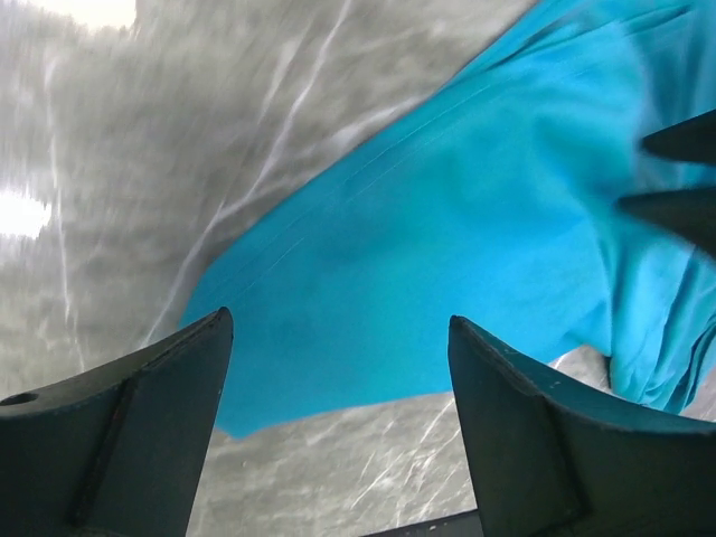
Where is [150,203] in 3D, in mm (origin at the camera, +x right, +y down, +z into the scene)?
(-81, -27, 172)

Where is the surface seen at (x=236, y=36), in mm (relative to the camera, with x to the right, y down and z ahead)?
(-45, -89, 164)

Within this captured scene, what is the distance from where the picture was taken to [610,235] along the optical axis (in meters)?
0.284

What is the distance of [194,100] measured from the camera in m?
0.166

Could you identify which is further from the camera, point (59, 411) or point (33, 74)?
point (33, 74)

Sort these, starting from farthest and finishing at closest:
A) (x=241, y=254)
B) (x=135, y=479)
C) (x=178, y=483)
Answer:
(x=241, y=254) > (x=178, y=483) > (x=135, y=479)

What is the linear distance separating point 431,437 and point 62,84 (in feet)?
0.939

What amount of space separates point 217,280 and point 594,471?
0.550ft

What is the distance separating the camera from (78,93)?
149mm

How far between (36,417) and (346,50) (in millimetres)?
173

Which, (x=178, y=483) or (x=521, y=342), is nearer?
(x=178, y=483)

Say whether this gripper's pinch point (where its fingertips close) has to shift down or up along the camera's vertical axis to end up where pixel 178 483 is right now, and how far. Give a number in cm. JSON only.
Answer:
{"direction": "down", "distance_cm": 3.5}

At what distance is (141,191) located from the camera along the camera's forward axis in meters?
0.169

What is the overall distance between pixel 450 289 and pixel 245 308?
0.116 meters

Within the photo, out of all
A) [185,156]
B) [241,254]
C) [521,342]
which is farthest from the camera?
[521,342]

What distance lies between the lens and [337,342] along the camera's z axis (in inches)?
9.17

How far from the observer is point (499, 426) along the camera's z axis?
0.096m

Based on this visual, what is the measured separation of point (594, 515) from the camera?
62mm

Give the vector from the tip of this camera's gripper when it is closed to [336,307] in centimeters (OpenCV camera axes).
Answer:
(-0.4, 0.1, 7.5)

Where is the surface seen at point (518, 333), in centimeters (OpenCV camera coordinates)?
(10.7, 4.1, 28.7)

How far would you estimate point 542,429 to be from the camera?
0.074 metres

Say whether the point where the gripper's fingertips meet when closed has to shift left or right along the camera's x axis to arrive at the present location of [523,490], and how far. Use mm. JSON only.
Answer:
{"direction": "right", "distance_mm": 37}

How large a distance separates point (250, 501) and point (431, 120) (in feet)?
0.766

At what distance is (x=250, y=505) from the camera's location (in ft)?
0.838

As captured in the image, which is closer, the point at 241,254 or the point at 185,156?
the point at 185,156

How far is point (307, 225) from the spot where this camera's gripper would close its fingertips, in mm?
68

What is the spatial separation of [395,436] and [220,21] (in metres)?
0.252
